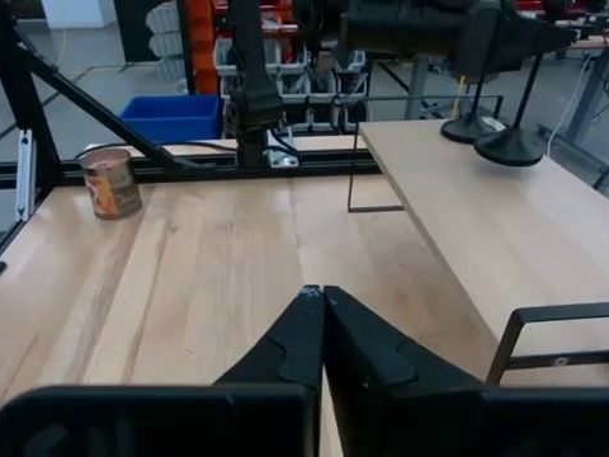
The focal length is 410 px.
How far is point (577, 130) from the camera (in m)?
2.818
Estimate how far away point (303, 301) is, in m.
0.094
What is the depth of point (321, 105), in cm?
238.6
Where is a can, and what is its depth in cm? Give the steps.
Pixel: (112, 184)
Endpoints: (102, 149), (119, 217)
Size in the image = √((119 - 102)² + (217 - 149)²) = 70 px
Actual size ≈ 10.9 cm
Depth = focal length × actual size / size in the image = 410 × 10.9 / 70 = 63.8 cm
